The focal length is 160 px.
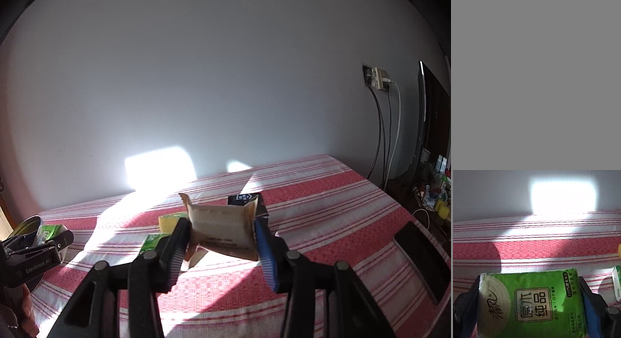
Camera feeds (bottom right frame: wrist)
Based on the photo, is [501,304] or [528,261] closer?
[501,304]

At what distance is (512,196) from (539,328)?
339 mm

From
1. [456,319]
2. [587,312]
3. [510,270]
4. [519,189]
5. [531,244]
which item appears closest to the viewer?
[456,319]

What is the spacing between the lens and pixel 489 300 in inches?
3.66

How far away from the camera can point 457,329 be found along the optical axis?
6.7 cm

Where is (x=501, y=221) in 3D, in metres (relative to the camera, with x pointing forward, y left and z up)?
(0.372, 0.087, 0.080)

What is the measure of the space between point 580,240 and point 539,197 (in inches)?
6.01

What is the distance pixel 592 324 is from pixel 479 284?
2.97 inches

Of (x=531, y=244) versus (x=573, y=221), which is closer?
(x=531, y=244)

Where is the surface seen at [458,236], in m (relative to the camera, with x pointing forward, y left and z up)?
(0.334, 0.186, 0.040)

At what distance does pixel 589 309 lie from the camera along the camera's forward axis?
0.284ft

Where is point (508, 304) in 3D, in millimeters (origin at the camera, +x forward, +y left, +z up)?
(92, 17, -31)

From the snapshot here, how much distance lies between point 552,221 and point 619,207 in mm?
216

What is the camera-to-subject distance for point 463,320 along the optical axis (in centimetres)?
7.1

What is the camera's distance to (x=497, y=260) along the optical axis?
271 mm

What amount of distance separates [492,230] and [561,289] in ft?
0.934

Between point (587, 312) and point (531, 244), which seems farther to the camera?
point (531, 244)

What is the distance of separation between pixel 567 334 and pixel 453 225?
0.398m

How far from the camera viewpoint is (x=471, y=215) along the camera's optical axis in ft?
1.281

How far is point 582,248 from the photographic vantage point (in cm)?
28.7

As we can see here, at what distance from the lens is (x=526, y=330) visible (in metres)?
0.085

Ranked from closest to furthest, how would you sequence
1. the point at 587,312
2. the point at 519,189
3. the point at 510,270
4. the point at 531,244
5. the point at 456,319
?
1. the point at 456,319
2. the point at 587,312
3. the point at 510,270
4. the point at 531,244
5. the point at 519,189

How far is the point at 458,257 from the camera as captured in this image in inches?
10.99
